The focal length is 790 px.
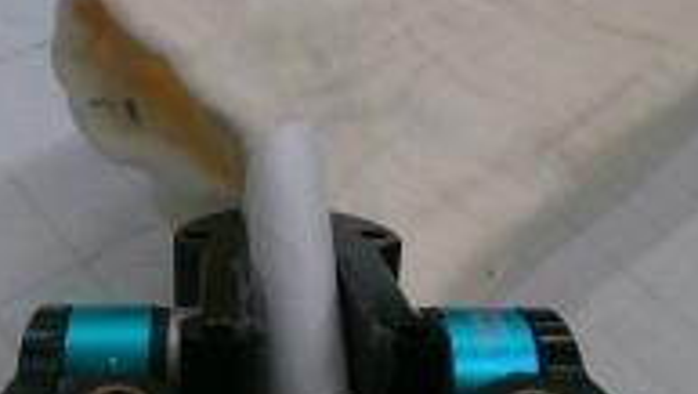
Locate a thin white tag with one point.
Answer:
(294, 283)

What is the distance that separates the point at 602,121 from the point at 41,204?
126 mm

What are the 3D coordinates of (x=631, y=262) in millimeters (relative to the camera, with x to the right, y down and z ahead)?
(61, 15, 188)

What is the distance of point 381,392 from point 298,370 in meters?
0.012

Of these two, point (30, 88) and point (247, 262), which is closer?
point (247, 262)

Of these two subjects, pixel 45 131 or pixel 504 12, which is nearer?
pixel 45 131

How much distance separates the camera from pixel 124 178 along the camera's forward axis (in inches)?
6.08

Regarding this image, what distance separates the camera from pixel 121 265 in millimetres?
140

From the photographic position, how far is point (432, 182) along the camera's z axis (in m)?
0.153

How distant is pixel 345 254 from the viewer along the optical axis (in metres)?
0.094

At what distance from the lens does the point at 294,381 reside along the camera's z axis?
0.277ft

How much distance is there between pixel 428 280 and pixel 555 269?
5.0cm

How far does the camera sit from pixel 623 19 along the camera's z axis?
23.2 cm

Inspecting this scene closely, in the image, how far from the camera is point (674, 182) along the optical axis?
0.214 meters

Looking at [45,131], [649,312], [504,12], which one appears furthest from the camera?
[504,12]

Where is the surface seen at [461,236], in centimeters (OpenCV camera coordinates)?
(1.9, 0.7, 14.7)

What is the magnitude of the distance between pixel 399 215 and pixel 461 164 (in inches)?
0.85

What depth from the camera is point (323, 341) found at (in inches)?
3.41
